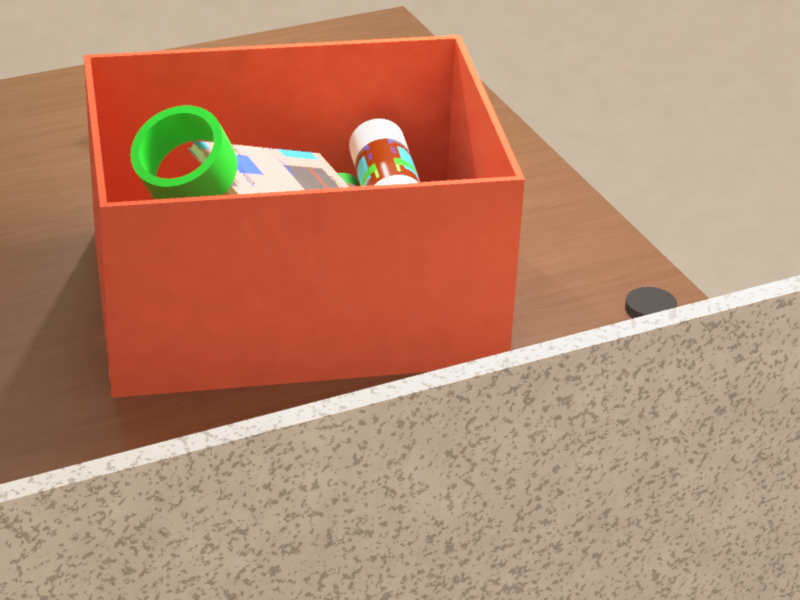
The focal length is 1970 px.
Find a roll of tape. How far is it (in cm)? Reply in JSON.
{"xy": [174, 134], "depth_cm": 194.8}
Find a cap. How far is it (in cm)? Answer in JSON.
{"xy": [648, 301], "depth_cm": 207.8}
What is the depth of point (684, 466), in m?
1.818
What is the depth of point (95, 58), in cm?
204.3
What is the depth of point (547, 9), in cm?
474.9
